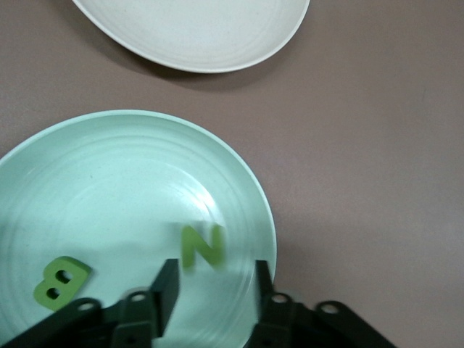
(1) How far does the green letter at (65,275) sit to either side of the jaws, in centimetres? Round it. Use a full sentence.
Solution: Seen from the wrist camera, the green letter at (65,275) is offset from the fingertips by 10 centimetres left.
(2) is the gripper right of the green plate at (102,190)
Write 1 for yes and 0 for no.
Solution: 1
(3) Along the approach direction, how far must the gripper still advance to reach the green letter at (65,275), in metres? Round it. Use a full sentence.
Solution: In the gripper's forward direction, the gap from the tips to the green letter at (65,275) measures 0.02 metres.
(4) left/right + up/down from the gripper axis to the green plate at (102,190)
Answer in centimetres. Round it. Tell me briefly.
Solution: Move 8 centimetres left and 5 centimetres up.
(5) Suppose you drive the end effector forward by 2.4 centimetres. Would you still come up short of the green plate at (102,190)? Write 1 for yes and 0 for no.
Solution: 1
